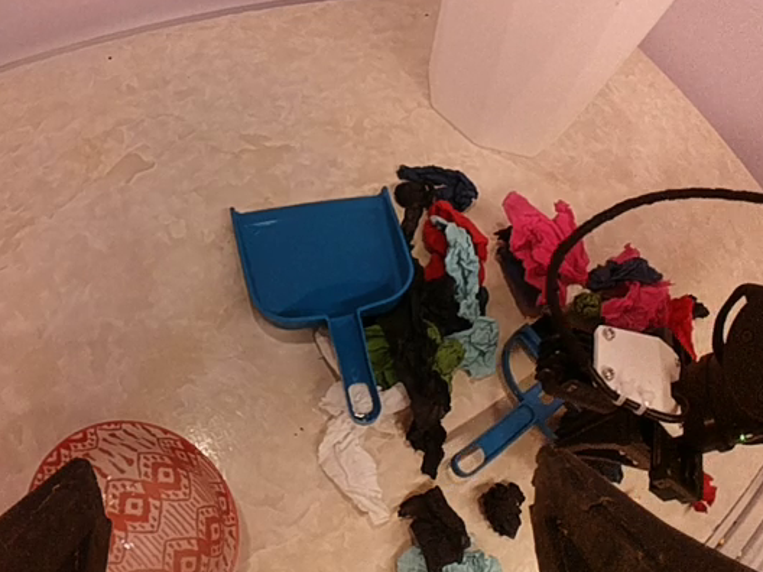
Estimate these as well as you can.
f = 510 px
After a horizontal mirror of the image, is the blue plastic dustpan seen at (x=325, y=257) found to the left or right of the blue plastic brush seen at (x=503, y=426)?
right
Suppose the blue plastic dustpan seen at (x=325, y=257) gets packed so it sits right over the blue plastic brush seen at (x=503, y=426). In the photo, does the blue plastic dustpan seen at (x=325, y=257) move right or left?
right
